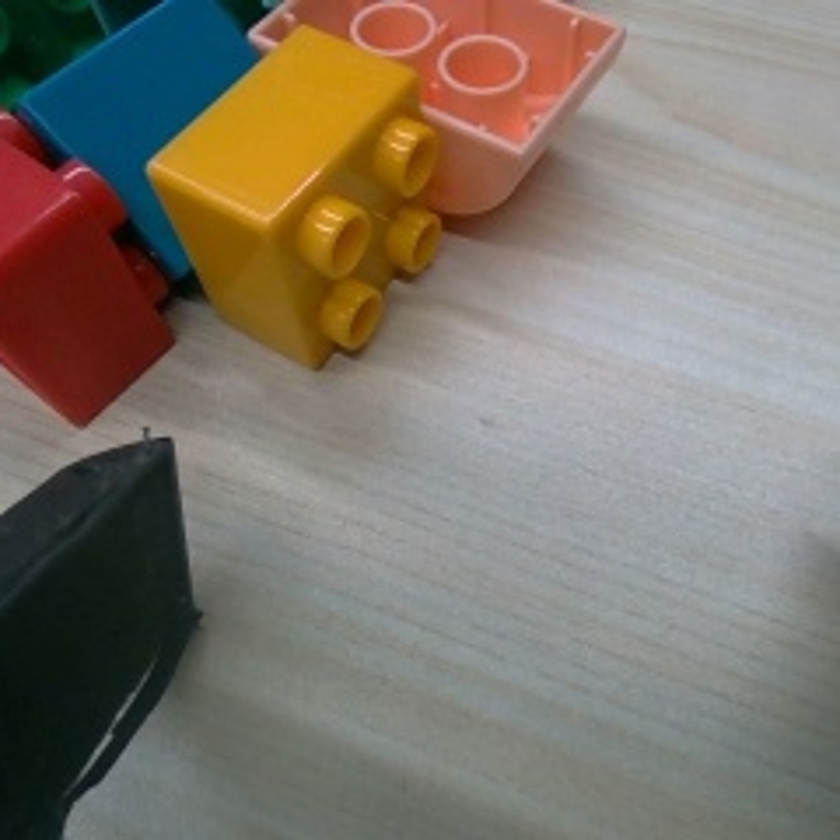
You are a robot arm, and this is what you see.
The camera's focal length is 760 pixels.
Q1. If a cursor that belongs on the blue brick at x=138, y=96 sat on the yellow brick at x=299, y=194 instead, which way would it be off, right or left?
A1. Right.

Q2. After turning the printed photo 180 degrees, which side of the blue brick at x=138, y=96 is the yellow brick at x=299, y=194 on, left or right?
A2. Left.

